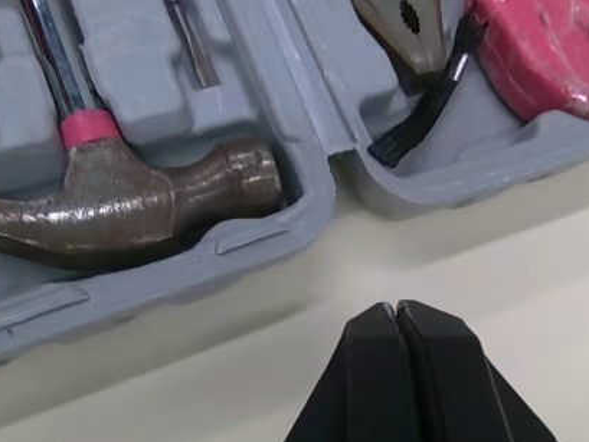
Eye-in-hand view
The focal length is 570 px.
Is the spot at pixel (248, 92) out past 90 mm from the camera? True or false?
True
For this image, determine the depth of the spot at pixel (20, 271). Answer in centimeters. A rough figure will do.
13 cm
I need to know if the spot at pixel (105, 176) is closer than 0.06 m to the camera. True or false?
False
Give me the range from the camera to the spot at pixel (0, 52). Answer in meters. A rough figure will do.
0.14 m
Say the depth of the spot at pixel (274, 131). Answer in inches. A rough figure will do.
5 in
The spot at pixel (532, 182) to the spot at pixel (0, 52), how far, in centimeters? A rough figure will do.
14 cm
